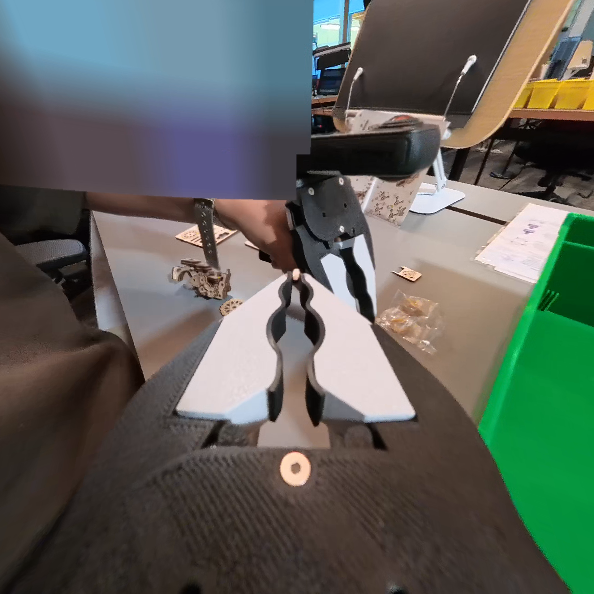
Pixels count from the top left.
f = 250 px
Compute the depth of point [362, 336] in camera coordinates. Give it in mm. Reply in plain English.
The camera is 88 mm from point [362, 336].
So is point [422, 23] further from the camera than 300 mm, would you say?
Yes
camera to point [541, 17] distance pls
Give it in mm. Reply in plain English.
About 309 mm from the camera.
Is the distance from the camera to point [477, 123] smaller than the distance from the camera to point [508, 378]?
No
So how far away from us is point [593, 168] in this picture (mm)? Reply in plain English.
Point [593, 168] sits about 1532 mm away.
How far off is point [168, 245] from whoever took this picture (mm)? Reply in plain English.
It's roughly 438 mm from the lens.
